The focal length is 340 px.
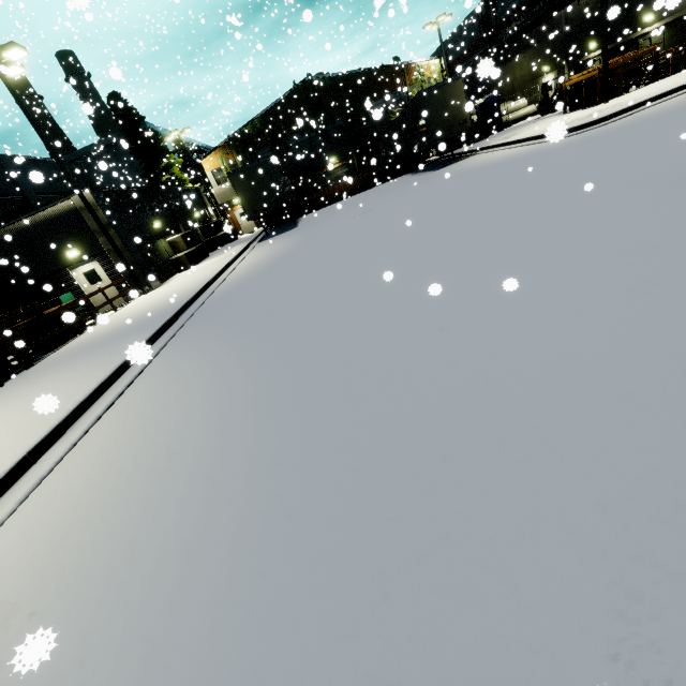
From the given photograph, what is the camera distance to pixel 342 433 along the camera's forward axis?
306 centimetres

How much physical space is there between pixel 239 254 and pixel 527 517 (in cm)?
1864

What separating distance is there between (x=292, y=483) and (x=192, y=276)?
1606 centimetres

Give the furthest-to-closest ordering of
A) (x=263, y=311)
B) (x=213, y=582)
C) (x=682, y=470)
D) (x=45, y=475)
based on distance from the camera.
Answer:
(x=263, y=311) → (x=45, y=475) → (x=213, y=582) → (x=682, y=470)

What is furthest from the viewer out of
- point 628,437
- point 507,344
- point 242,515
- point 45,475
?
point 45,475

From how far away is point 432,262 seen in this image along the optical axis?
628 cm

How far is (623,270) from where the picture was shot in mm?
3719

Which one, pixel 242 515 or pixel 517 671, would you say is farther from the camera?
pixel 242 515

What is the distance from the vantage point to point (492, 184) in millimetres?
10672

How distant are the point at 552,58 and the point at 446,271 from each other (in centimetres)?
3500

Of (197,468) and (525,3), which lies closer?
(197,468)

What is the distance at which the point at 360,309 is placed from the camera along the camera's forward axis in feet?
18.1

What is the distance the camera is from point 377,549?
2.05m

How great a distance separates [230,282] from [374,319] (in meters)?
9.00

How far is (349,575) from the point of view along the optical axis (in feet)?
6.48

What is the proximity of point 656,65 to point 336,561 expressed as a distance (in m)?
26.4

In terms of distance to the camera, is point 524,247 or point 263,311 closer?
point 524,247

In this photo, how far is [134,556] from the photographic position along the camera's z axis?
2674mm

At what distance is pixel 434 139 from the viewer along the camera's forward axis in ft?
66.8

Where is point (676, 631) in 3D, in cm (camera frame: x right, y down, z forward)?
(131, 113, 135)

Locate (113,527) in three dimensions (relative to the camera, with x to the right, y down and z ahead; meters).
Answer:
(-2.05, 1.65, 3.06)

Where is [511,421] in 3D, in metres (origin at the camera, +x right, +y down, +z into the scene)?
(1.23, 0.58, 2.50)

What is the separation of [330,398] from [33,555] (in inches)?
120
